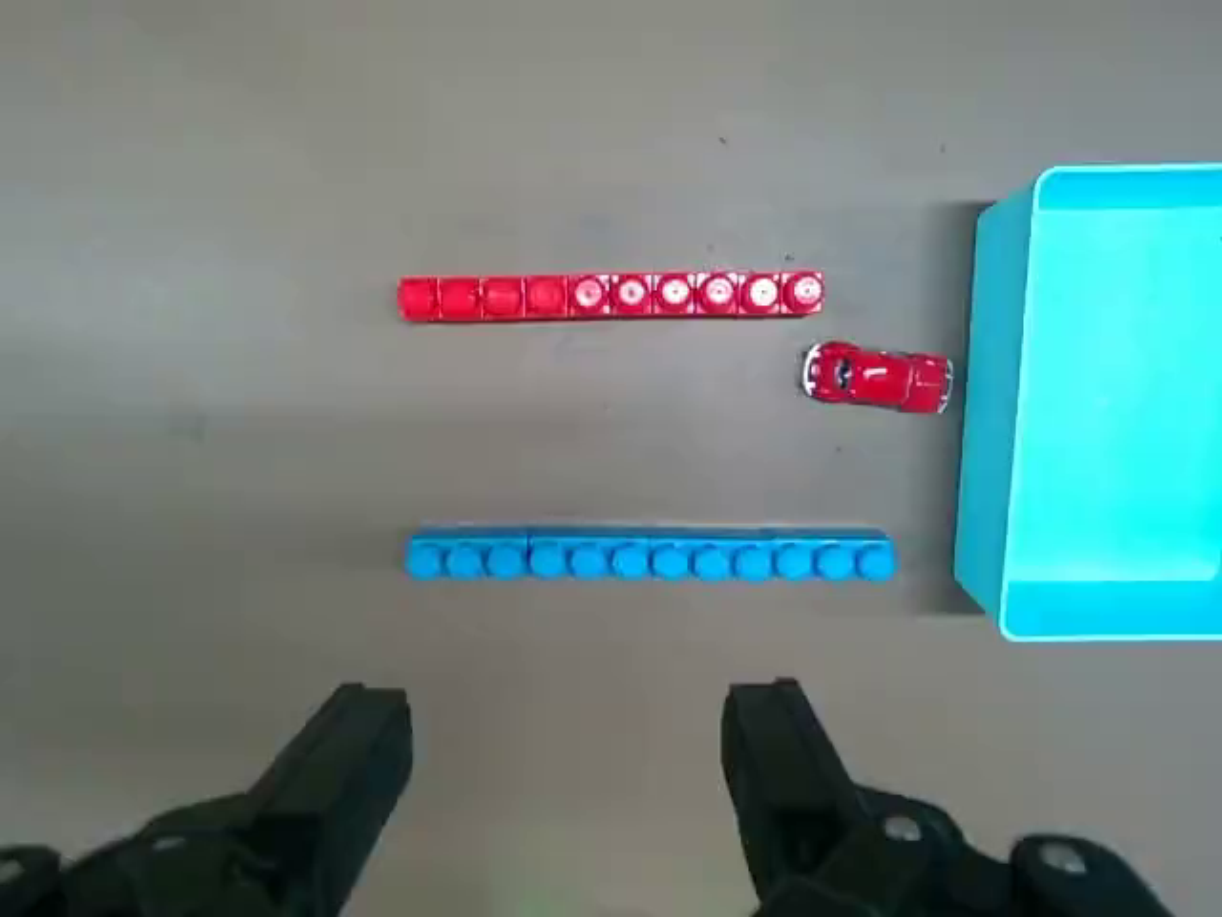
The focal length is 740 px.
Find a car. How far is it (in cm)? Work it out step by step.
Position in the image: (842, 371)
Endpoints: (802, 367), (951, 386)
Apparent span = sqrt((951 - 802)^2 + (386 - 367)^2) = 150 px
True span: about 11.3 cm
Depth = focal length * true span / apparent span = 740 * 11.3 / 150 = 55.7 cm
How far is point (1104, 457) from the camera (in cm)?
59.1
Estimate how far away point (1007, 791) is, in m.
0.649
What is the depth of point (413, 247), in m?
0.575
